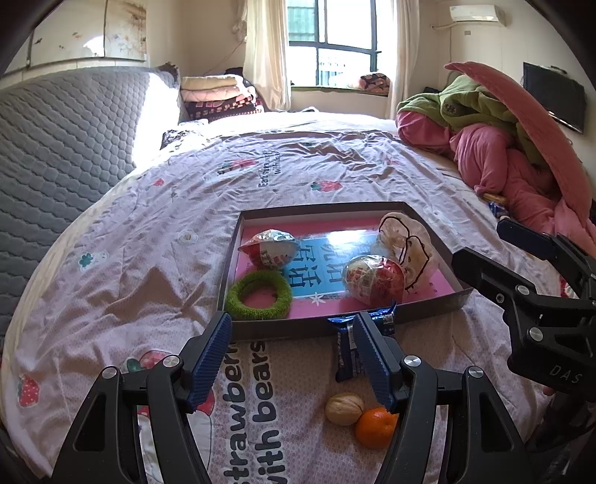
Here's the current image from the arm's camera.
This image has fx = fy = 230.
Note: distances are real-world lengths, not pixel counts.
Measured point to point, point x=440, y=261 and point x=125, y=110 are 1.27 metres apart.
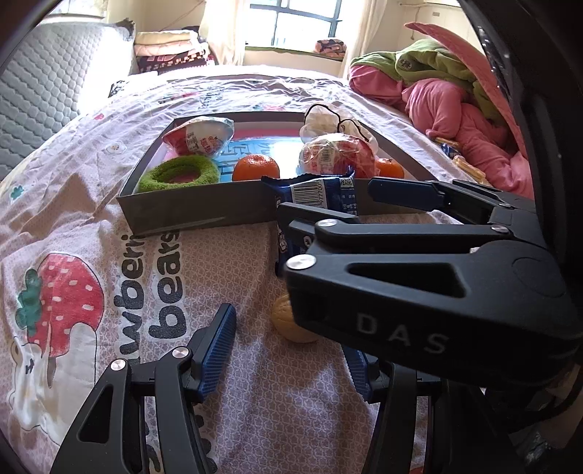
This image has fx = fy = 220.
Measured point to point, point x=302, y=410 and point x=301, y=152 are 0.20 metres apart.
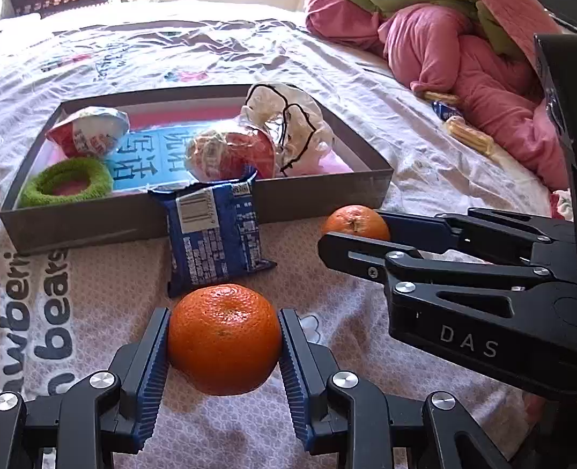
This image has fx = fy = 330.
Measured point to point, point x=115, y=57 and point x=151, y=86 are 0.19 metres apart.
